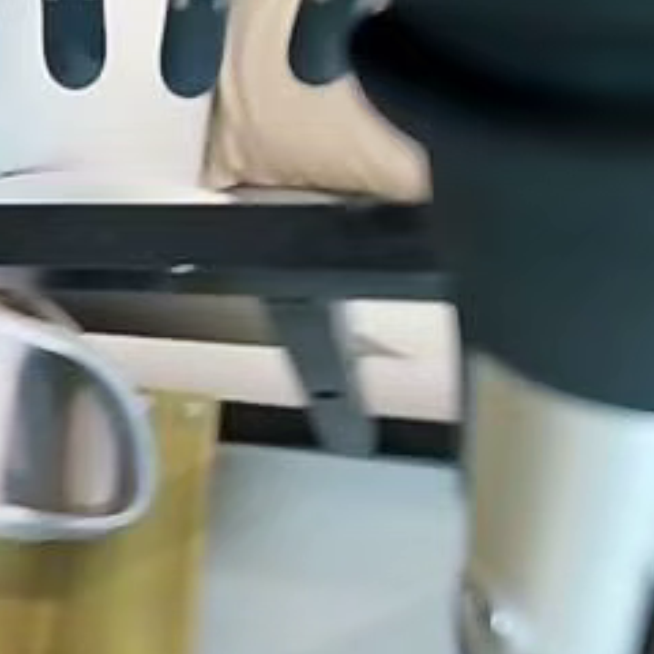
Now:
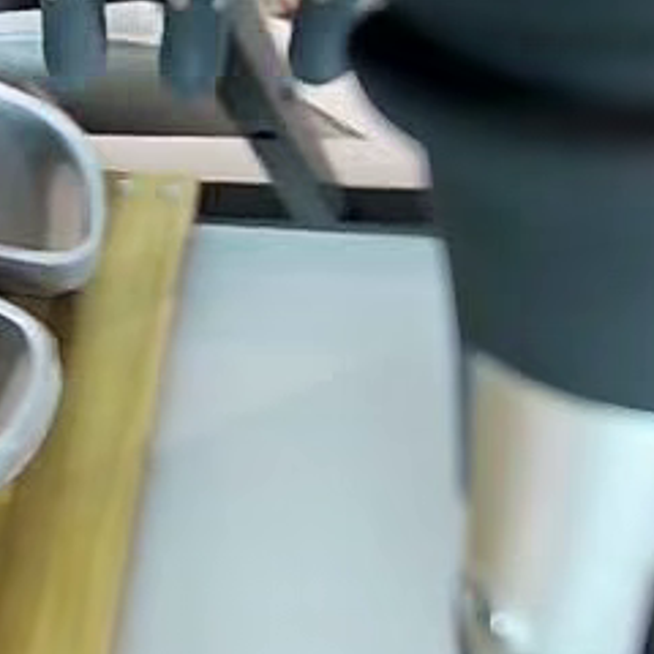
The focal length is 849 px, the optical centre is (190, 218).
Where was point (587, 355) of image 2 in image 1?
on the gripper
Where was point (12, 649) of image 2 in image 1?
out of view
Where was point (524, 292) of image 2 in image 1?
on the gripper
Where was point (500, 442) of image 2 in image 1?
on the gripper
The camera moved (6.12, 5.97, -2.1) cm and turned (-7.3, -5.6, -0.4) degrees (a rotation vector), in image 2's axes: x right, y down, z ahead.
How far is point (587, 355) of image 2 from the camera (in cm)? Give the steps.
In image 1: it moves with the camera, so can't triangulate
Estimated depth ≈ 6.4 cm
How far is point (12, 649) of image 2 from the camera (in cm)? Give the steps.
In image 1: out of view, so can't triangulate
Estimated depth ≈ 46.8 cm
